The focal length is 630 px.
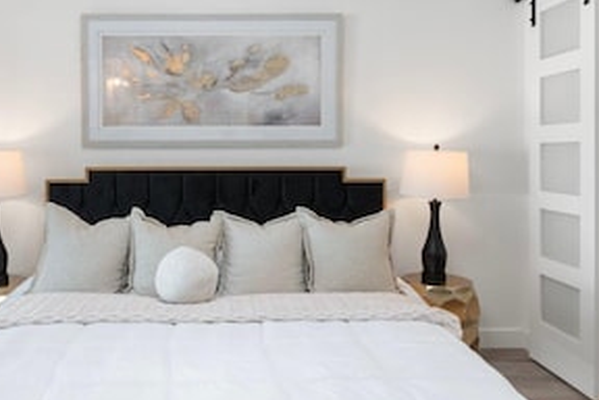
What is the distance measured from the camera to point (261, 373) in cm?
204

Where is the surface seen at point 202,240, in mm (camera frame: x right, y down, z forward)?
(-509, 203, 3220)

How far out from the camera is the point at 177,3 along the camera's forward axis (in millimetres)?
3779

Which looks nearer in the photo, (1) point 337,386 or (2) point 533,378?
(1) point 337,386

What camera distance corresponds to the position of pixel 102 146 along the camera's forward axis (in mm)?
3780

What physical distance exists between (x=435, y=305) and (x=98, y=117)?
7.34 feet

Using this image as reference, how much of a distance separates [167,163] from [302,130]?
0.87 metres

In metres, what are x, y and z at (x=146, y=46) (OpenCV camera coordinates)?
(-0.95, -0.95, 3.75)

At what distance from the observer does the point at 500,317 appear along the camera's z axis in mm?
4175

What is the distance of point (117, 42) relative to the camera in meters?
3.73

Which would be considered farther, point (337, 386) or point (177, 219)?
point (177, 219)

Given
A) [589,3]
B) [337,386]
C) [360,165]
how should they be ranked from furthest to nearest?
[360,165] → [589,3] → [337,386]

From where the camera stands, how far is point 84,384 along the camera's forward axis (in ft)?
6.14

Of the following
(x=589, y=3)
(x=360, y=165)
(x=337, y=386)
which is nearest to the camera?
(x=337, y=386)

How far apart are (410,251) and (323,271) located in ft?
3.25

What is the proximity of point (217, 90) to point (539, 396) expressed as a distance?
2.45 meters

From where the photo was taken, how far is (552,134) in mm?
3774

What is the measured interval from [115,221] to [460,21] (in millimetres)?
2444

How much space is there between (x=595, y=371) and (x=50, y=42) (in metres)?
3.57

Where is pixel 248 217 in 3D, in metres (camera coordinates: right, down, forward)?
(-0.32, 0.10, 3.76)

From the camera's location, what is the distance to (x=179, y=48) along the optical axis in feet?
12.4

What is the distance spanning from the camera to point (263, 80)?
3.86 meters

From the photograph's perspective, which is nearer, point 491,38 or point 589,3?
point 589,3
